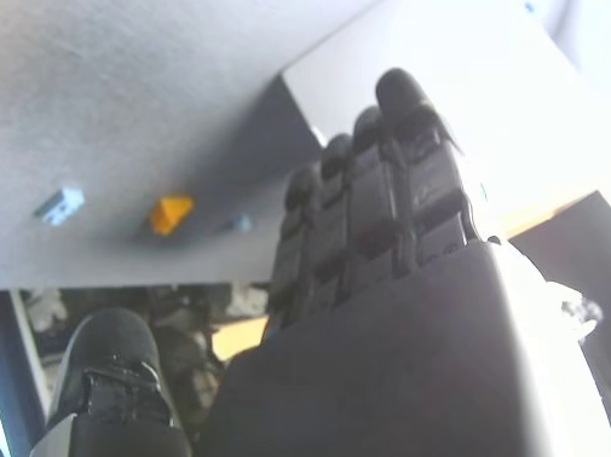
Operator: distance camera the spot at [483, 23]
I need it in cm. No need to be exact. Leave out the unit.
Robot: 24
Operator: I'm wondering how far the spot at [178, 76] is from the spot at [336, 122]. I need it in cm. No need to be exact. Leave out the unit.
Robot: 10
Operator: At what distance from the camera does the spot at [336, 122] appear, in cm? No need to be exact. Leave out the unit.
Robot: 26
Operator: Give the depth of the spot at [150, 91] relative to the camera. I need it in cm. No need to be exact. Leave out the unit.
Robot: 25
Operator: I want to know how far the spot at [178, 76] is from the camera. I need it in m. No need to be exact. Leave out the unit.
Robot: 0.25
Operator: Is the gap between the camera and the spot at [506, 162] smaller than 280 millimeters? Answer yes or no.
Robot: Yes
